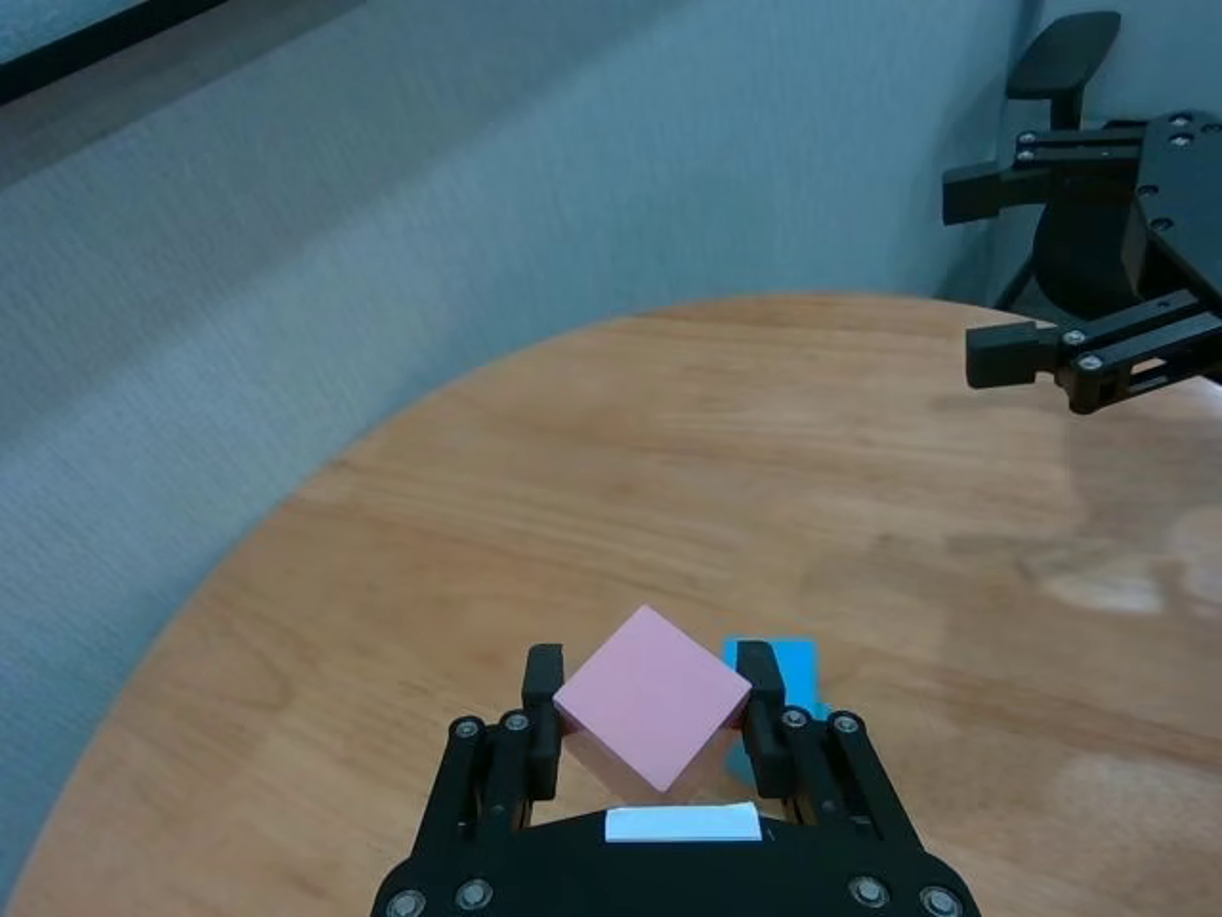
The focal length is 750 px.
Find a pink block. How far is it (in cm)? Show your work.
Pixel: (652, 705)
Endpoints: (598, 774), (700, 646)
Size in pixels = √((700 - 598)² + (774 - 646)²) = 164 px
Actual size ≈ 3.5 cm
Depth = focal length · actual size / size in pixels = 750 · 3.5 / 164 = 16.0 cm
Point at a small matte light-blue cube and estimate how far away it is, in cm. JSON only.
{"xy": [795, 654], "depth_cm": 24.1}
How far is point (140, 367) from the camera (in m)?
0.378
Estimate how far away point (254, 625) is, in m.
0.395
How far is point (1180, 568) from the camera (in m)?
0.289
